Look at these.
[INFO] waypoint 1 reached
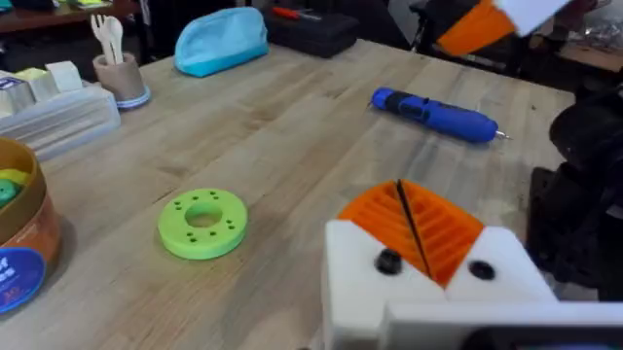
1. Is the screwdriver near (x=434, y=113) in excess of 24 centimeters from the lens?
yes
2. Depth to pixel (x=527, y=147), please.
57.0 centimeters
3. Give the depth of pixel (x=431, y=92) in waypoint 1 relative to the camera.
71.4 centimeters
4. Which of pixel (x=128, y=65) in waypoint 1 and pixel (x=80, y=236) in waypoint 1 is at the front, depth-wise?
pixel (x=80, y=236) in waypoint 1
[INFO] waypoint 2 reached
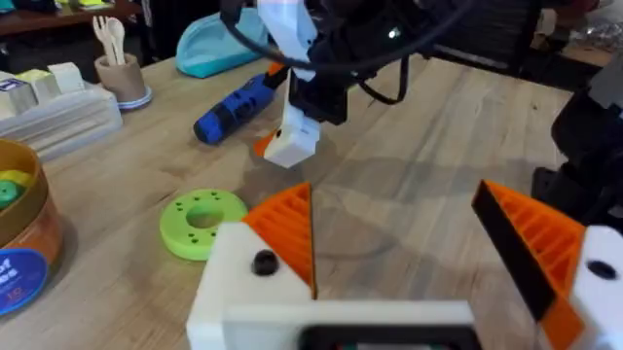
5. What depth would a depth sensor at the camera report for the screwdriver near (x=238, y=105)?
51.8 centimeters
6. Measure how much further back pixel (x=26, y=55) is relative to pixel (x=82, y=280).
229.5 centimeters
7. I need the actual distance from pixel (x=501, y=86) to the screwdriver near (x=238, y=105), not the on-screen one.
58.7 centimeters
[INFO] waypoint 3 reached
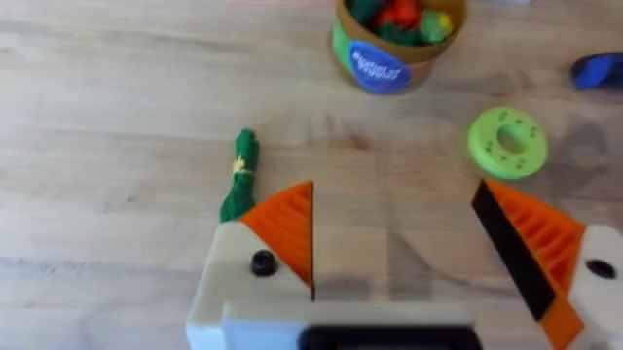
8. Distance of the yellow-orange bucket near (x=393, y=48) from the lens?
34.2 centimeters
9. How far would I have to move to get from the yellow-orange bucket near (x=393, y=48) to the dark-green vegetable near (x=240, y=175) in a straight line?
19.5 centimeters
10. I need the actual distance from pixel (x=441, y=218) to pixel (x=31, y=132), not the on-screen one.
44.3 centimeters
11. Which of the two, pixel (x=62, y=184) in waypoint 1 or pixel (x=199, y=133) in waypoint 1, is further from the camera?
pixel (x=199, y=133) in waypoint 1
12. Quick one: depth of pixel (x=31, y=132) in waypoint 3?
36.9 centimeters
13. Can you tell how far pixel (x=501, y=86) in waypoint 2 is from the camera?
77.0 centimeters
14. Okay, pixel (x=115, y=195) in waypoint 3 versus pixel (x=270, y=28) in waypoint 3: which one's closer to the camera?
pixel (x=115, y=195) in waypoint 3
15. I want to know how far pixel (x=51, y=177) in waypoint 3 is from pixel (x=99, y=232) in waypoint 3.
7.8 centimeters
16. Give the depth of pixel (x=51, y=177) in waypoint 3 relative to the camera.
35.6 centimeters
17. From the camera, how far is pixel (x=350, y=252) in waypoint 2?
36.8 centimeters
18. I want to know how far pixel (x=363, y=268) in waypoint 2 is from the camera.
35.3 centimeters
